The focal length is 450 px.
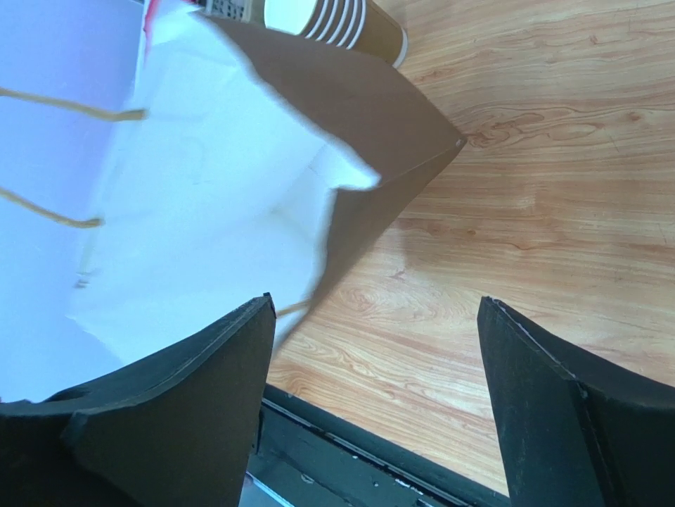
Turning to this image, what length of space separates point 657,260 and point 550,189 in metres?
0.113

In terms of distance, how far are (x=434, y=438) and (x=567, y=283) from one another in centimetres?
23.2

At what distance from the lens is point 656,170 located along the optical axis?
0.352 metres

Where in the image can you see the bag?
[239, 190]

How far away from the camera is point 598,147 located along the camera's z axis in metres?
0.386

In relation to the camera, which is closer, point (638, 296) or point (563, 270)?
point (638, 296)

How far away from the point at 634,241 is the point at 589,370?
35.2 cm

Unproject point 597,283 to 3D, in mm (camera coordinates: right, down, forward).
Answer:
(232, 27, 384)

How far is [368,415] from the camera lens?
581 millimetres

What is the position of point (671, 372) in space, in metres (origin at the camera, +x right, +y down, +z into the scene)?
(0.269, 0.096, 0.340)

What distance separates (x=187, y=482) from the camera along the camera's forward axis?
0.279 ft

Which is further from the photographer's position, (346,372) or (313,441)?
(313,441)

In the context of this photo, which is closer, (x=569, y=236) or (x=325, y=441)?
(x=569, y=236)

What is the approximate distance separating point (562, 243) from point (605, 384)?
1.239 ft

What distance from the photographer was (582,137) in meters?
0.397

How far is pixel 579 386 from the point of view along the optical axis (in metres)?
0.071

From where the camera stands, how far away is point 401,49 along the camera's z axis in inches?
21.36

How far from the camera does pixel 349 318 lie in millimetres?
610
